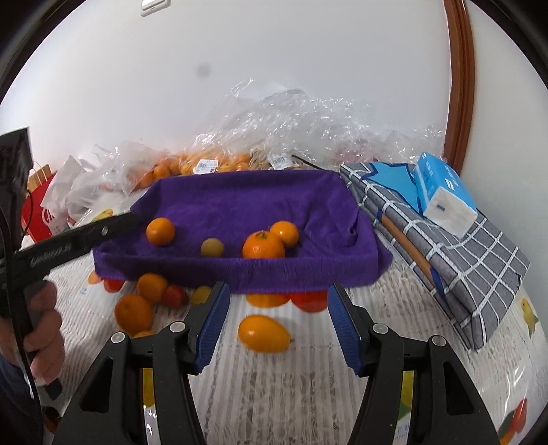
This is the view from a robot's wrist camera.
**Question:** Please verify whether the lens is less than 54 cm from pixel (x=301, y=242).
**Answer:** Yes.

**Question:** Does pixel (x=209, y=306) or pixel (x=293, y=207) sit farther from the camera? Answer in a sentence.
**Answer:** Checking pixel (x=209, y=306) against pixel (x=293, y=207), the farther from the camera turns out to be pixel (x=293, y=207).

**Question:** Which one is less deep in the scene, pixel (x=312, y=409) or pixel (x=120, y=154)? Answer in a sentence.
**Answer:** Of pixel (x=120, y=154) and pixel (x=312, y=409), the one nearer the lens is pixel (x=312, y=409).

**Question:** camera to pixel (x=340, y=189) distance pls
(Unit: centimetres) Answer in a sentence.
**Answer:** The distance from the camera to pixel (x=340, y=189) comes out to 29.7 cm.

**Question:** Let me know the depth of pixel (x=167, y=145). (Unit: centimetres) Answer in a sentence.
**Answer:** Pixel (x=167, y=145) lies at roughly 47.8 cm from the camera.

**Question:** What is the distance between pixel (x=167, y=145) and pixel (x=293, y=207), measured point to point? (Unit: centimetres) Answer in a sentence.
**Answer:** The vector from pixel (x=167, y=145) to pixel (x=293, y=207) has a length of 41.2 cm.

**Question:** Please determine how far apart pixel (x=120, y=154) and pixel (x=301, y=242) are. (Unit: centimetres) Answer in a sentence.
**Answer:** As the crow flies, pixel (x=120, y=154) to pixel (x=301, y=242) is 36.1 cm.

